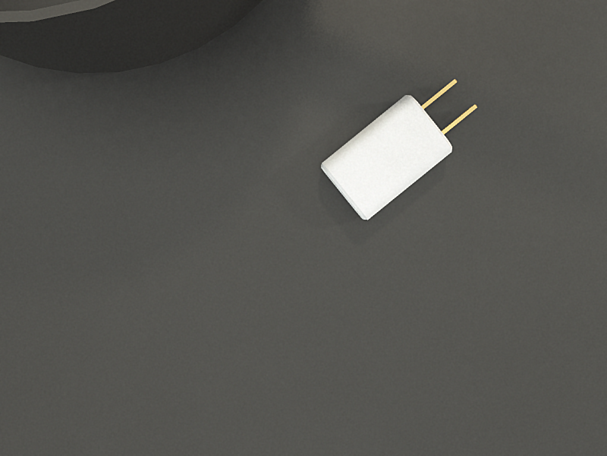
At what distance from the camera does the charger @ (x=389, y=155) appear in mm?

338 mm or so.

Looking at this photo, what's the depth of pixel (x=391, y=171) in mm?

I'd estimate 338 mm.

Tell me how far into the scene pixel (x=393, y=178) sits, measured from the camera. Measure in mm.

It's about 338 mm away.

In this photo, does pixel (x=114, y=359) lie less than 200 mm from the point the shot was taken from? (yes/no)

No.

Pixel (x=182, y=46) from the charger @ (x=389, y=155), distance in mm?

approx 91 mm

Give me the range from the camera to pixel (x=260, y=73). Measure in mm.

It's about 355 mm away.

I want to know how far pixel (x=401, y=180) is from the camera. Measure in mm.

I'd say 338 mm.

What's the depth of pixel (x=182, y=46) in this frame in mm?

I'd say 339 mm.

